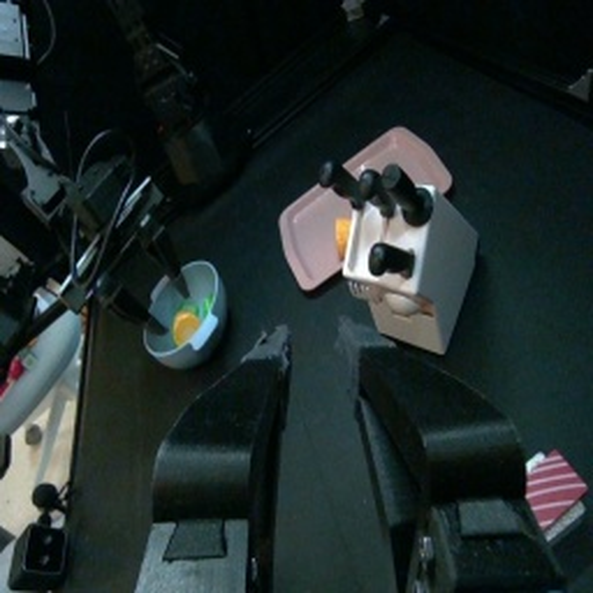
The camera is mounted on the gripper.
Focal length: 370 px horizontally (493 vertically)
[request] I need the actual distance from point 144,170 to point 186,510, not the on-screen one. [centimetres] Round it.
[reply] Around 90 centimetres.
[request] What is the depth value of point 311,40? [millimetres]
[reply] Around 827 millimetres.
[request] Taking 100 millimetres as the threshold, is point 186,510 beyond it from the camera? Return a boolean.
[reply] False
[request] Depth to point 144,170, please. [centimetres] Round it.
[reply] Around 85 centimetres.
